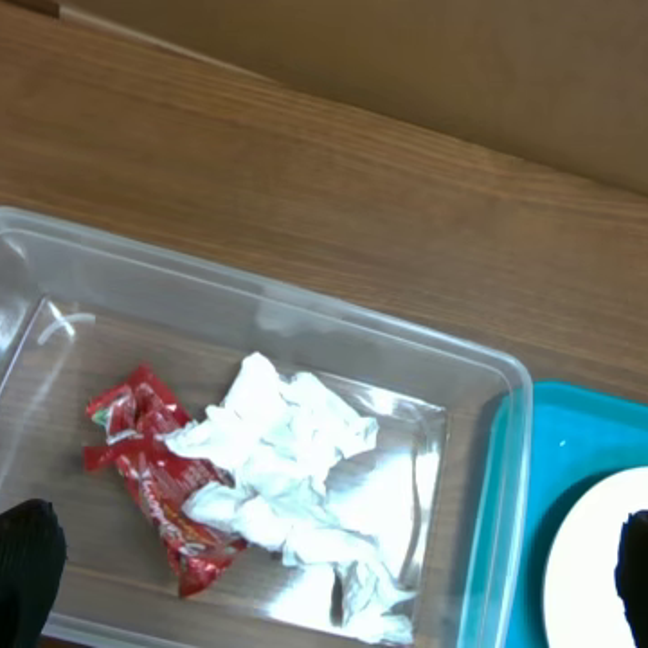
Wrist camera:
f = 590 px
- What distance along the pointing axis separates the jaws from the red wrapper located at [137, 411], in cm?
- roughly 22.4 centimetres
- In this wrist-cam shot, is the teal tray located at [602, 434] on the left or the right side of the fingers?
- right
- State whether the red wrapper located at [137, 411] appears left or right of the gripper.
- left
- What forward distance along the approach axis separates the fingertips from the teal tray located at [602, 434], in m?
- roughly 0.284 metres
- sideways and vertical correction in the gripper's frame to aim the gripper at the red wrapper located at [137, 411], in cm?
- left: 12.4 centimetres, then down: 13.0 centimetres
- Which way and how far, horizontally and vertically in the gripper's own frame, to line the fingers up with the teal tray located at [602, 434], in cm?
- right: 19.4 centimetres, then down: 19.1 centimetres
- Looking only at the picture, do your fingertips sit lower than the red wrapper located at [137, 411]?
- yes
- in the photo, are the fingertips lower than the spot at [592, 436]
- yes
